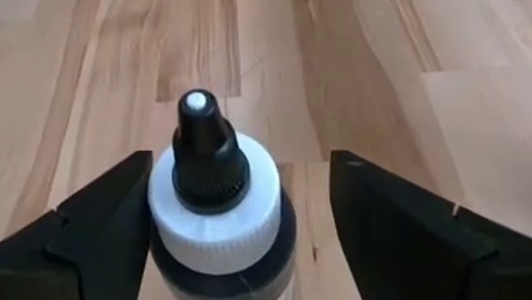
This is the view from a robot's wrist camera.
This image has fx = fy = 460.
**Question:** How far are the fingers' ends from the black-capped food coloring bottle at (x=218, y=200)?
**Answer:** 26 mm

